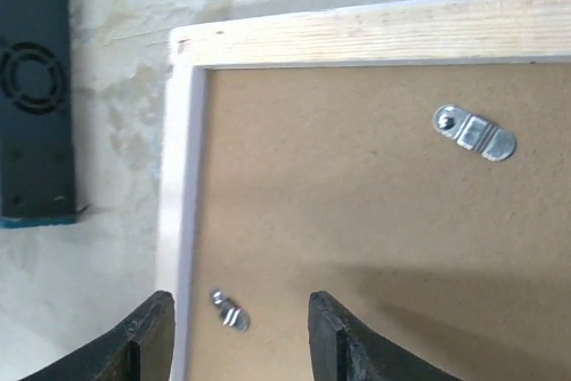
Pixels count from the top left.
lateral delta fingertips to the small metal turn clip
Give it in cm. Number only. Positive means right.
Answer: -0.5
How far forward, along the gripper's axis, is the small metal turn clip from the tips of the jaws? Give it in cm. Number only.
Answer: 2.8
